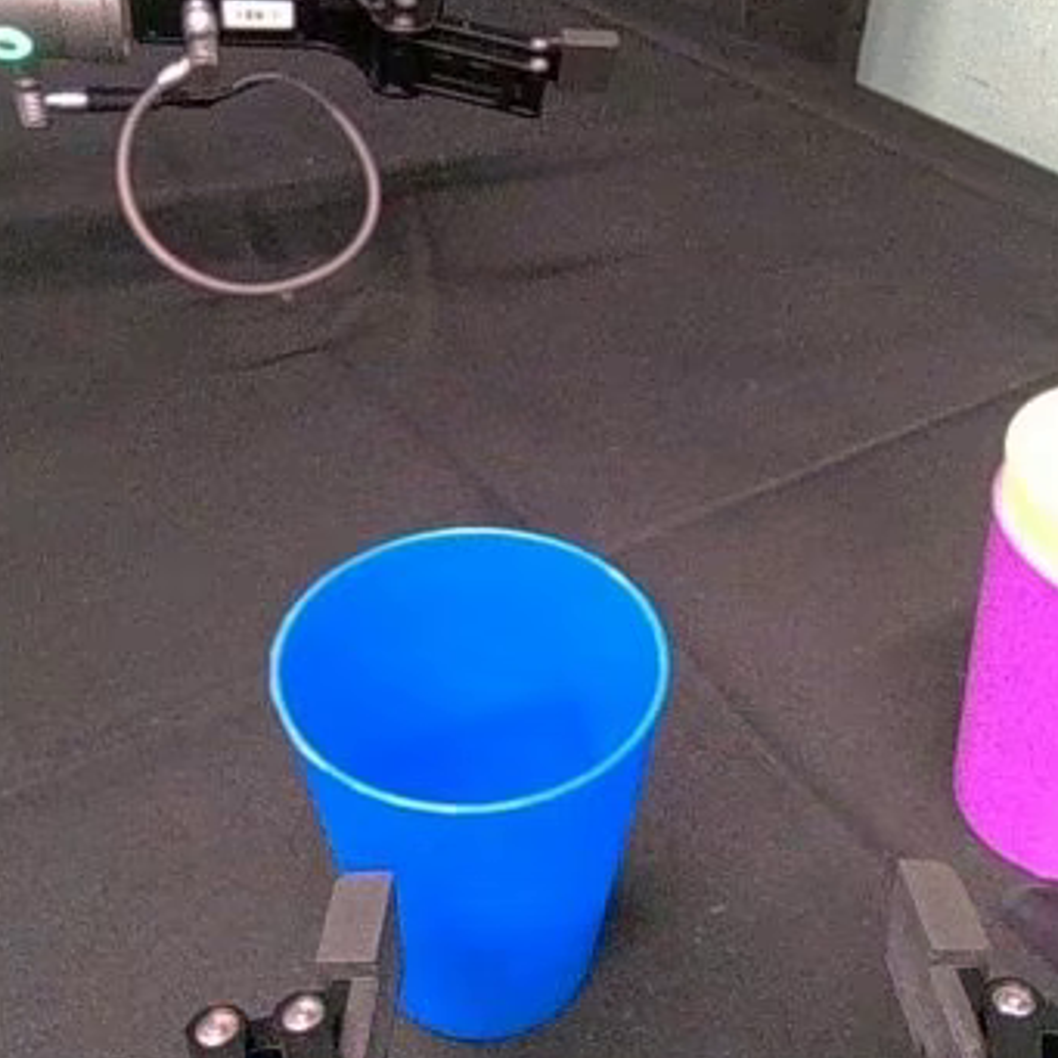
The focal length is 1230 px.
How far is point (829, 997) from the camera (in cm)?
23.9
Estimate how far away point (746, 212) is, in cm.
52.5
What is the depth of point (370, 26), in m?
0.369
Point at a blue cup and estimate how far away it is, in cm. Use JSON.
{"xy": [470, 674], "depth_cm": 23.6}
